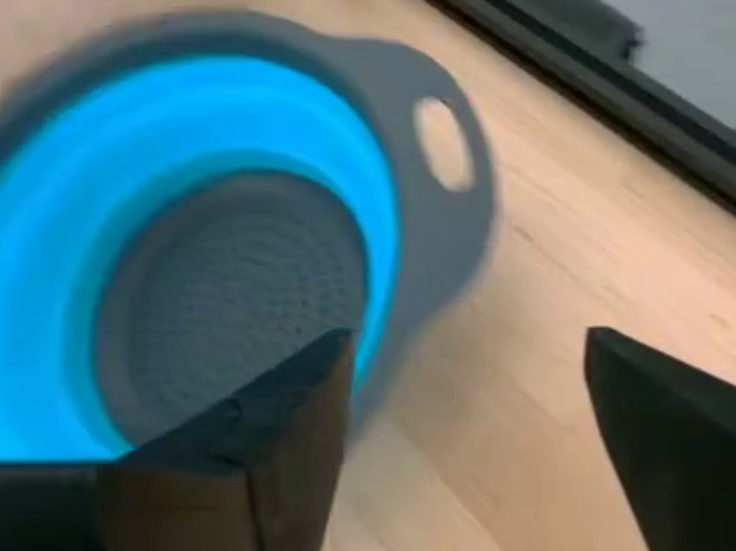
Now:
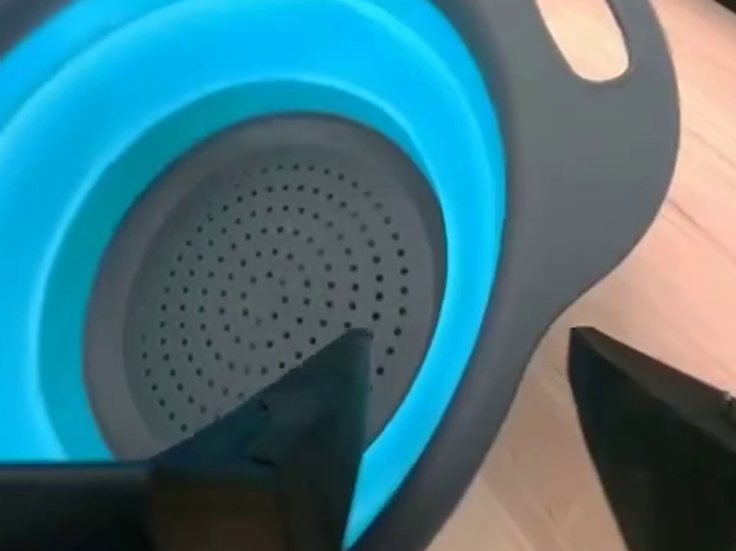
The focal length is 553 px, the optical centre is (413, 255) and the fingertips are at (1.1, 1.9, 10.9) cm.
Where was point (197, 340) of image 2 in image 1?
[185, 346]
